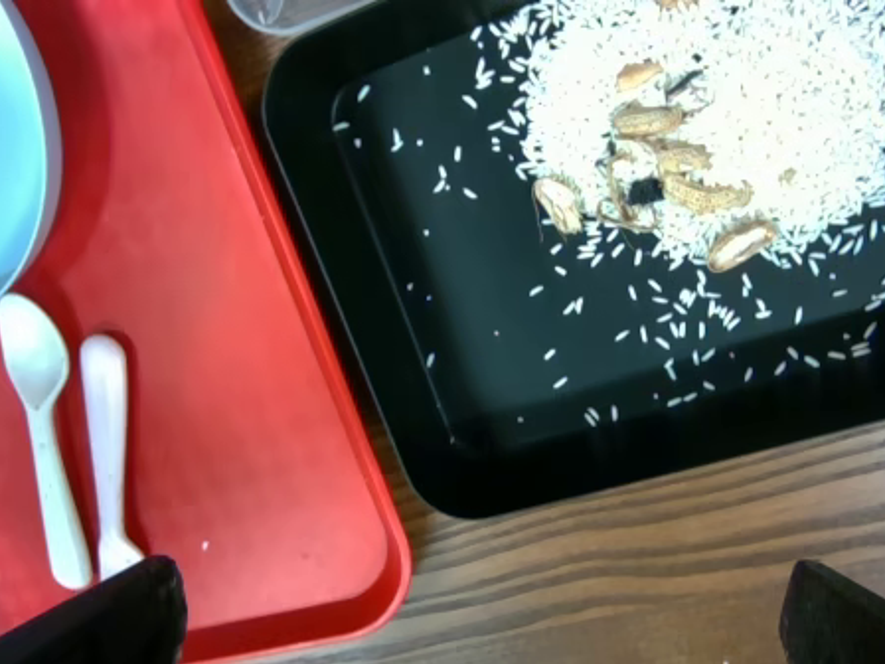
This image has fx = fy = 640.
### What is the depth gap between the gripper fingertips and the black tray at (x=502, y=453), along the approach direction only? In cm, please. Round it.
About 17 cm.

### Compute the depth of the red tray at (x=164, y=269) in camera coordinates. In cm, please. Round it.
About 28 cm.

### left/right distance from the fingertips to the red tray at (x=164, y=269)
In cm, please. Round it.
Left: 14 cm.

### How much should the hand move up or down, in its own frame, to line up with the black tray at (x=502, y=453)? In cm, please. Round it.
Down: 9 cm.

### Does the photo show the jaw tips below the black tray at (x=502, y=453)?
Yes.

